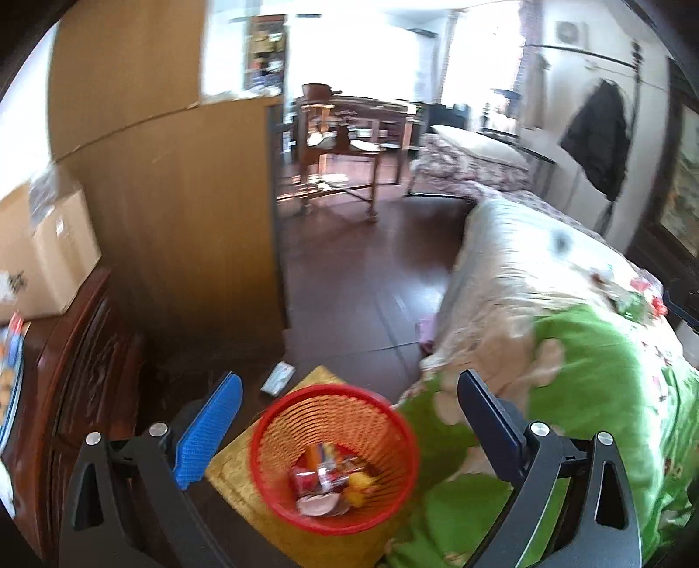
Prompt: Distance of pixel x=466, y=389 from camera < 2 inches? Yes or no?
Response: no

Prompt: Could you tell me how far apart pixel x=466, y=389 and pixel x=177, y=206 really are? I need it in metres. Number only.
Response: 0.569

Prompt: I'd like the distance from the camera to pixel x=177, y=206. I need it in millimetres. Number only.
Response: 439

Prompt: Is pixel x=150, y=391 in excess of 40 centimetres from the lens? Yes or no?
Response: yes

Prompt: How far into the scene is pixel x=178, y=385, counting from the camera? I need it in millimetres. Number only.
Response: 661

